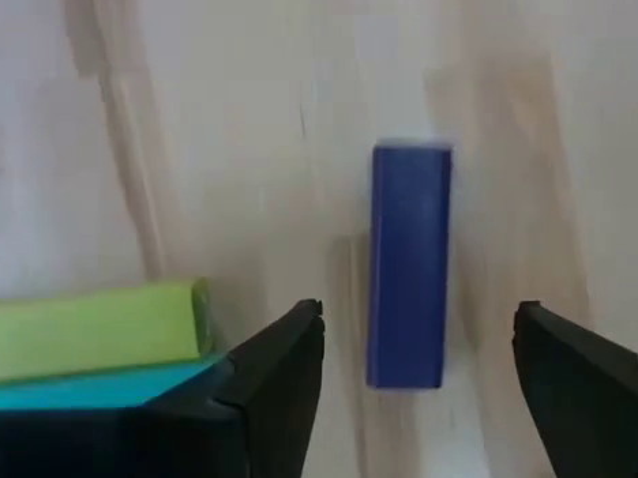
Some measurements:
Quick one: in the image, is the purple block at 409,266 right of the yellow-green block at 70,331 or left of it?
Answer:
right
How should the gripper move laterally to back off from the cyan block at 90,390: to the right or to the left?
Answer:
right
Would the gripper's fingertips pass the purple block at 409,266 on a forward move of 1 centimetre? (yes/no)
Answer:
no
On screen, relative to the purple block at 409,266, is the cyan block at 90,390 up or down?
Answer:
down
